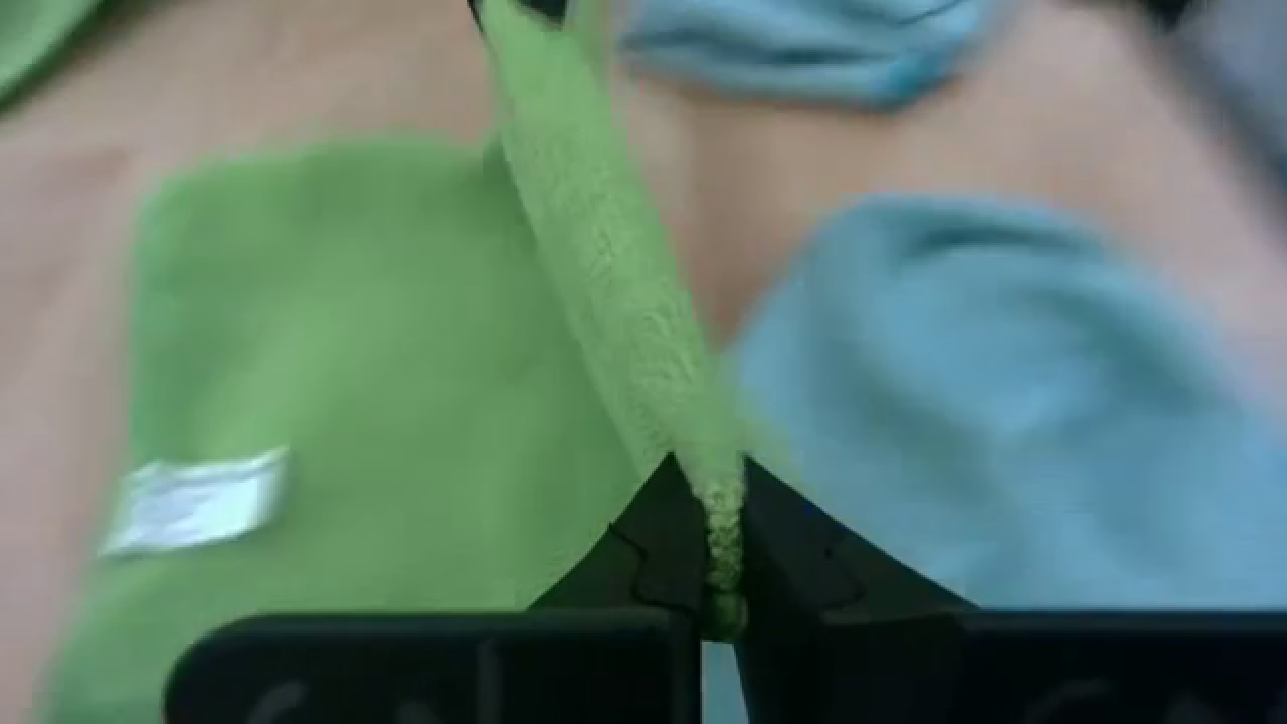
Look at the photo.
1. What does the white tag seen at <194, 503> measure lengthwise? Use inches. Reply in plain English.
About 1.4 in, I think.
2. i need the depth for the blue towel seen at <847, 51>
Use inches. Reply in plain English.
I'd estimate 8.9 in.
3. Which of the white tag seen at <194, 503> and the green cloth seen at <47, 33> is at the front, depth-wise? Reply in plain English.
The white tag, by the look of it.
